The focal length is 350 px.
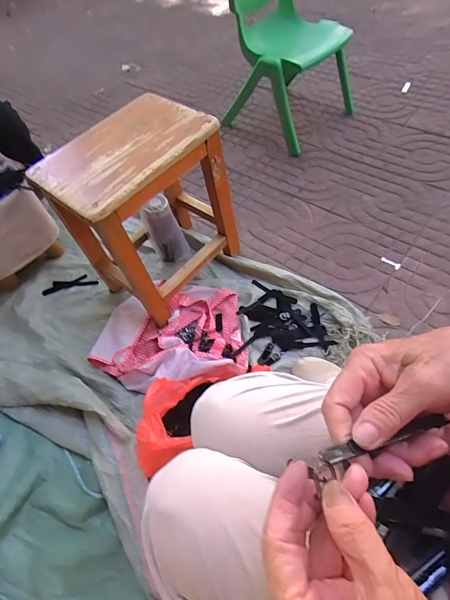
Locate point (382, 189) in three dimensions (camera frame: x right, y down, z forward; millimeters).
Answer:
(462, -324, 1022)

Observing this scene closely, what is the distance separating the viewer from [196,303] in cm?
87.1

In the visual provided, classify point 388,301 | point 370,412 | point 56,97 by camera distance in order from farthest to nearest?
point 56,97 > point 388,301 > point 370,412

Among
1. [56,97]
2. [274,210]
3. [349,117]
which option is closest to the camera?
[274,210]

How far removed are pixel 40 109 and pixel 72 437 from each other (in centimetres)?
142.7

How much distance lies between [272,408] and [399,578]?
19.5cm

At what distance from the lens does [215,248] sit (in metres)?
0.878

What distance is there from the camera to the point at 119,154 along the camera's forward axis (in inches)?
25.34

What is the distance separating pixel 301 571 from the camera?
17.7 cm

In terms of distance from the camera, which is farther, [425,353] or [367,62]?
[367,62]

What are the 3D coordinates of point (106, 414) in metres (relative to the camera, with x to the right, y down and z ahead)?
(-0.238, 0.230, 0.699)

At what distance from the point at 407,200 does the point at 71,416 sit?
1030 mm

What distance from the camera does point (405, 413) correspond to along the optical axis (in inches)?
8.82

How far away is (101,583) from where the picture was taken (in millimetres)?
601

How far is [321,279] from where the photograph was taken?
34.94 inches

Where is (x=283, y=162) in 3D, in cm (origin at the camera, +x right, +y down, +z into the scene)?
(18.8, -44.0, 111.1)

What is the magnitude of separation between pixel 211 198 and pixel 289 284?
0.282 metres

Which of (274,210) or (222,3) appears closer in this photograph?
(274,210)

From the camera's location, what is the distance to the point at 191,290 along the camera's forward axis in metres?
0.885

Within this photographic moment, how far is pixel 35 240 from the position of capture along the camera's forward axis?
913mm

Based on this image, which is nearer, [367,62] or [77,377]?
[77,377]

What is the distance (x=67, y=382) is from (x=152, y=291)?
27.3cm

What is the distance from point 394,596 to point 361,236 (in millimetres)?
909
